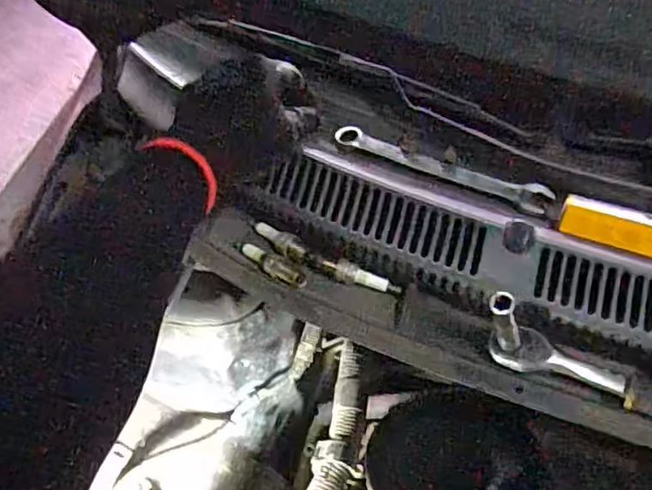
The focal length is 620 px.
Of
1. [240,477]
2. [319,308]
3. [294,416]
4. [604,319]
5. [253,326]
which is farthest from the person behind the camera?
[294,416]

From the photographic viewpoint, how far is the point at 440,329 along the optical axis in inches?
17.63

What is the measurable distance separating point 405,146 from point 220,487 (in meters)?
0.391

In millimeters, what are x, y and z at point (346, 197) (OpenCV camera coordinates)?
(15, -35, 464)

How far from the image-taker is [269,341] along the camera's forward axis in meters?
0.605

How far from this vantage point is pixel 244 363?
23.08 inches

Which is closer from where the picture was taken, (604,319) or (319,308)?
(604,319)

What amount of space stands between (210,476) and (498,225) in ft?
1.287

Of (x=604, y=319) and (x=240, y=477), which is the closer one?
(x=604, y=319)

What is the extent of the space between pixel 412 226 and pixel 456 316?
0.074 m

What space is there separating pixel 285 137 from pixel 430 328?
0.182 meters

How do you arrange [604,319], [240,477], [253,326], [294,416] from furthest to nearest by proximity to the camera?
[294,416], [240,477], [253,326], [604,319]

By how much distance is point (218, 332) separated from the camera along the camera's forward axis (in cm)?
56.8

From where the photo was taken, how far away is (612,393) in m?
0.396

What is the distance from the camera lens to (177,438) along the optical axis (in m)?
0.606

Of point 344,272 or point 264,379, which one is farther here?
point 264,379

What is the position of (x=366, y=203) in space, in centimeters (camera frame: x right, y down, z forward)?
(3.0, -3.1, 45.9)

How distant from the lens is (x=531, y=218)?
0.438m

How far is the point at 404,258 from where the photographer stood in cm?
44.3

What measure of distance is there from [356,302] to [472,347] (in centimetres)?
9.3

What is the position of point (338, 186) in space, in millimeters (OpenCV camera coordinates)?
(10, -44, 468)

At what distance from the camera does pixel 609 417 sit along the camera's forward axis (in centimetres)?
40.0

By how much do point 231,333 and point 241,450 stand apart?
16.0cm
